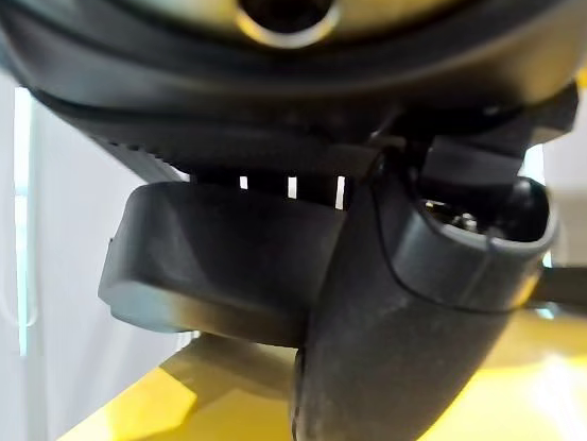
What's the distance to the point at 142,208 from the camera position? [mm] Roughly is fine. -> 92
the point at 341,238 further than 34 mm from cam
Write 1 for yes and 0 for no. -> 1
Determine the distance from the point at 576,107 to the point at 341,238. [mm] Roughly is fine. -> 53
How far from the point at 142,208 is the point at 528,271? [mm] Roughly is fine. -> 95
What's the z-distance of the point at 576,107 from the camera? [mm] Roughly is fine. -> 62
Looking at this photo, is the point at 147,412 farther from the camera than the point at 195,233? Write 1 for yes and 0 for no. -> 1
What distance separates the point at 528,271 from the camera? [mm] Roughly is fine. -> 61
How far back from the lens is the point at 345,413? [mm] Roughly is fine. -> 81
